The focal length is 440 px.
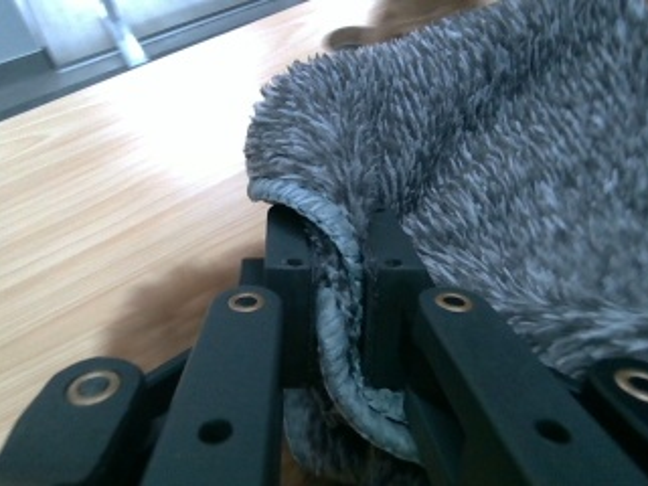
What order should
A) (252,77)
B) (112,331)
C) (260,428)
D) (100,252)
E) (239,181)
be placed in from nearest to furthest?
(260,428) < (112,331) < (100,252) < (239,181) < (252,77)

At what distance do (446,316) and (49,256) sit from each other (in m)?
0.258

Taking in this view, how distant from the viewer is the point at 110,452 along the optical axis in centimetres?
5.0

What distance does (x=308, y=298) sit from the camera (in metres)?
0.085

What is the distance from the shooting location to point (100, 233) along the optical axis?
26.3 centimetres

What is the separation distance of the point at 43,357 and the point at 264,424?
218mm

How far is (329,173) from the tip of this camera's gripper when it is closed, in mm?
13

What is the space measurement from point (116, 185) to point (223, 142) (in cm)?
7.8

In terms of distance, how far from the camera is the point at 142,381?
0.062m

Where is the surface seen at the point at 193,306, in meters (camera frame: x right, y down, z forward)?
(-0.071, 0.034, 0.233)

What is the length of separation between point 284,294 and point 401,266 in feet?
0.076

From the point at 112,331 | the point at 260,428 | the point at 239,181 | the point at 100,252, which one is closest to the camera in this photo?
the point at 260,428

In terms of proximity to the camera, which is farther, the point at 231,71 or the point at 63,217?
the point at 231,71

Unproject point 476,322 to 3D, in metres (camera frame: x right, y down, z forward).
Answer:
(0.025, 0.013, 0.073)

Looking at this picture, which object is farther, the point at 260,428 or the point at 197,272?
the point at 197,272

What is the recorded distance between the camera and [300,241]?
0.302ft

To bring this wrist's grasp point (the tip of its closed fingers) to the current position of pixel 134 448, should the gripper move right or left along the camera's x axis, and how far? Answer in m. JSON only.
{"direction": "left", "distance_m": 0.023}

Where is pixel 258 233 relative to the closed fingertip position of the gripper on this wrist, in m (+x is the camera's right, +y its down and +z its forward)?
(-0.038, -0.001, 0.153)

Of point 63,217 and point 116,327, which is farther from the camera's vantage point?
point 63,217

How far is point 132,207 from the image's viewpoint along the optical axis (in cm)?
27.4

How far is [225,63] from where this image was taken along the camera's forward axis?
0.364 metres

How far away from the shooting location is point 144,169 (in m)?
0.294

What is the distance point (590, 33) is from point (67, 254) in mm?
299

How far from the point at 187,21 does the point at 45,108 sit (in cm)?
146.9

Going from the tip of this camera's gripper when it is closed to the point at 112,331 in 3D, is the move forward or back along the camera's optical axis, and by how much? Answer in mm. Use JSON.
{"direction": "forward", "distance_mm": 117}

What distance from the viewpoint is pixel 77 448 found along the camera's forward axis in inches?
1.95

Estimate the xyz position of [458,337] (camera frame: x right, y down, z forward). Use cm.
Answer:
(2.1, 1.4, 6.9)
